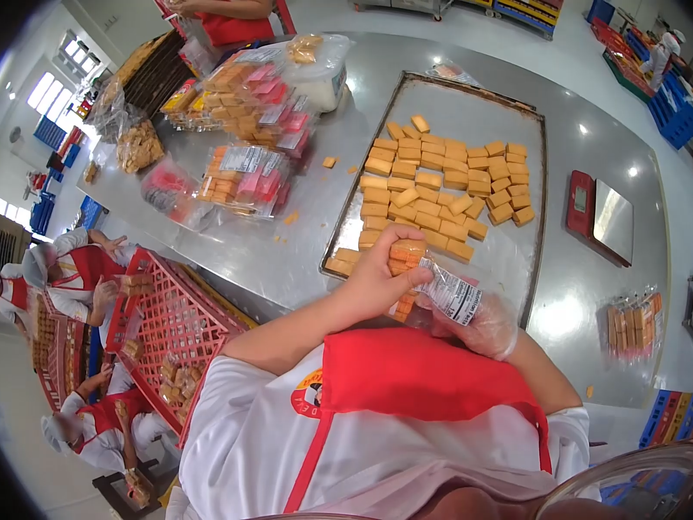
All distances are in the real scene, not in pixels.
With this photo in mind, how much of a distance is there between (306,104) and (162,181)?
0.299m

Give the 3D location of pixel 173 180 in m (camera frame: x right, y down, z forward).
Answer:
(-0.316, -0.144, 0.392)

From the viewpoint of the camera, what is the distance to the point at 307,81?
0.397 metres

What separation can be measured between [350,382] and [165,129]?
90.7 centimetres

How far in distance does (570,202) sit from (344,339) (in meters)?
0.494

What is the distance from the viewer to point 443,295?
26.1 centimetres

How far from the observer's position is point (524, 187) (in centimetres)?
35.6

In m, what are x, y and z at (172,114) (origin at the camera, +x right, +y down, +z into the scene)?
(-0.507, -0.413, 0.556)

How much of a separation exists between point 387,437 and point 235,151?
448 mm

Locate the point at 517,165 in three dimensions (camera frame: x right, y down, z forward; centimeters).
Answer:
(29.2, -16.4, 36.7)

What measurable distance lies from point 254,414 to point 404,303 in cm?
20.5

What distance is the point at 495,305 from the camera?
248 mm

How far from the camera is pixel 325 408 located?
19.6 cm

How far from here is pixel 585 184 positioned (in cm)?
35.7

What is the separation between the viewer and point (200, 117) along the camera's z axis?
1.801ft

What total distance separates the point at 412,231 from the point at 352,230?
13.5 cm

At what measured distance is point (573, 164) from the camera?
1435 millimetres

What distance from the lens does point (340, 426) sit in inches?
7.17
